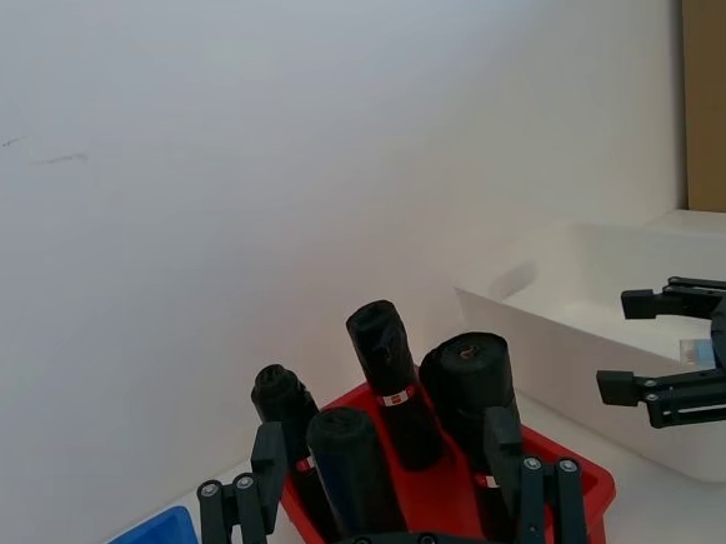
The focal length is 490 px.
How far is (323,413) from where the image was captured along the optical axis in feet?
0.968

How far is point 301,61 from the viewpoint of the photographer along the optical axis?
0.493m

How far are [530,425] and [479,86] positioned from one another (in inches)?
15.57

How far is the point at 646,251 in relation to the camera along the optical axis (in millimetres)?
525

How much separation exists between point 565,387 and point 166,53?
463mm

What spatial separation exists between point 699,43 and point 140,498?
932 mm

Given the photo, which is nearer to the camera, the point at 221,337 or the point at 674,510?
the point at 674,510

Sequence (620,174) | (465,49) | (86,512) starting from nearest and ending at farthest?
(86,512) < (465,49) < (620,174)

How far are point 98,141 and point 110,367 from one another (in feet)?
0.665

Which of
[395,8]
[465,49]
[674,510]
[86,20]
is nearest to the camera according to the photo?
[674,510]

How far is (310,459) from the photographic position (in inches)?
14.50

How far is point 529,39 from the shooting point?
2.038ft

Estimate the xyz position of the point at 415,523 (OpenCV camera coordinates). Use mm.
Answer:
(43, 205, 401)

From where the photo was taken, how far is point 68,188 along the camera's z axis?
41.7 centimetres

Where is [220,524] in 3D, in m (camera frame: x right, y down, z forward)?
(-0.043, 0.075, 0.146)

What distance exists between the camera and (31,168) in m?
0.403

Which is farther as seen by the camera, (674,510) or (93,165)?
(93,165)

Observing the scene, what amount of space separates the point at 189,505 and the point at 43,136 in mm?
372

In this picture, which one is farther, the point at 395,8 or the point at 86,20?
the point at 395,8

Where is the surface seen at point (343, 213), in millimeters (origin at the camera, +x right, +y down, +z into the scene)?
(-22, -65, 543)

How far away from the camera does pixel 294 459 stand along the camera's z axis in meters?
0.366

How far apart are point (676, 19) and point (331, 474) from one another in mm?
848

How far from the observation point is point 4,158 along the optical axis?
39.3cm
